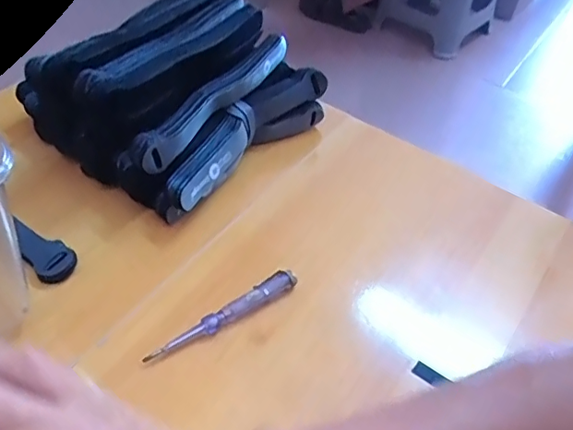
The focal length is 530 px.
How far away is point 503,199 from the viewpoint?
47.4cm

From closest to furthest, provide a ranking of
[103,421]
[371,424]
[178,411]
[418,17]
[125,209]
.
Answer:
[103,421] < [371,424] < [178,411] < [125,209] < [418,17]

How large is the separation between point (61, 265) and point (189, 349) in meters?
0.117

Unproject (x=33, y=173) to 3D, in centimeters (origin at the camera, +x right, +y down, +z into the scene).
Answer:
(-22.0, -3.7, 46.4)

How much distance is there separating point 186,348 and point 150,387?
0.035m

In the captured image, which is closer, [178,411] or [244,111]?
[178,411]

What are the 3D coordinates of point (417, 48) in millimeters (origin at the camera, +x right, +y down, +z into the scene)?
(390, -496, 1587)

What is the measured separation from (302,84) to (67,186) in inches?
8.83

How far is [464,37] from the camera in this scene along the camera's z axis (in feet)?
5.118

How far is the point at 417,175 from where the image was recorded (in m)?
0.508

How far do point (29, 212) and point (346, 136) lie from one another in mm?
299

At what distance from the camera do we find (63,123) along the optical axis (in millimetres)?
436

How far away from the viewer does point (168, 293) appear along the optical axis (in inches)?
14.89

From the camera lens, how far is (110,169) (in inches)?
16.99

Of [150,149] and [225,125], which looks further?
[225,125]

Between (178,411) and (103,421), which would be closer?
(103,421)

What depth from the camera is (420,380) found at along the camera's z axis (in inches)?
14.02

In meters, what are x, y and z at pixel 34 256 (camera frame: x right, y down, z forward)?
(-0.188, 0.031, 0.398)

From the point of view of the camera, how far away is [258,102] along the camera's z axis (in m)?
0.485

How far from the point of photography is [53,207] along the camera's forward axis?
0.443 meters

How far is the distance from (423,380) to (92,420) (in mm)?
234

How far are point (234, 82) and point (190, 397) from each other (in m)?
0.255

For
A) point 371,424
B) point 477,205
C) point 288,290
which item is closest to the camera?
point 371,424
